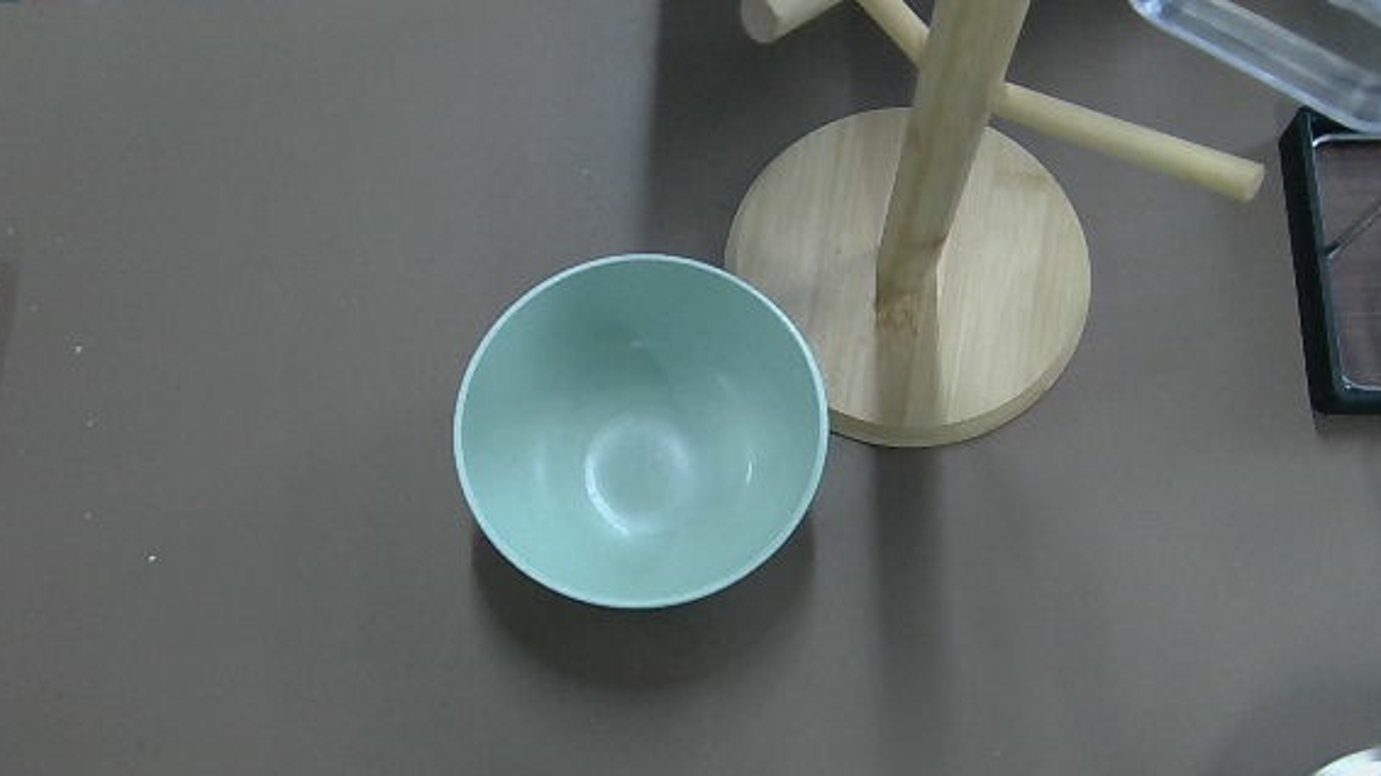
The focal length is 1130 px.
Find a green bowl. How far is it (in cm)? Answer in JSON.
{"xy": [642, 420], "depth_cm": 45.3}
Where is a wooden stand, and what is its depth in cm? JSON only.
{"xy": [918, 245], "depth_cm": 42.2}
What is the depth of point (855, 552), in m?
0.446
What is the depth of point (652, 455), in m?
0.451
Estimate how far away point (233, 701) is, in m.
0.441
